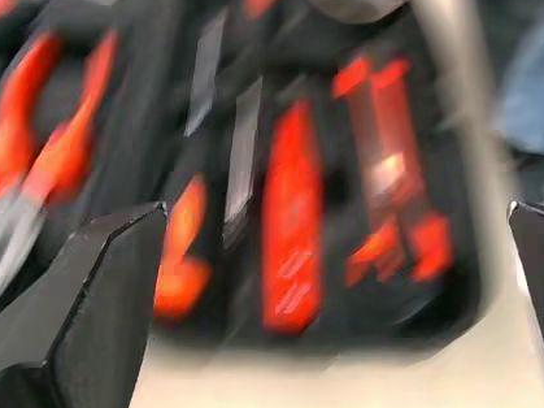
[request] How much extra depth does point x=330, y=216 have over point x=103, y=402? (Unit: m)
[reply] 0.139 m
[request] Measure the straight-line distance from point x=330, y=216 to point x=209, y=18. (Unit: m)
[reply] 0.151 m
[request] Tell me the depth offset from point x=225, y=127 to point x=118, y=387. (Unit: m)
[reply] -0.161 m
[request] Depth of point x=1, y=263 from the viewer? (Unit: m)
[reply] 0.192 m
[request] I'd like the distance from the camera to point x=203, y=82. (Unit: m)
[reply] 0.254 m
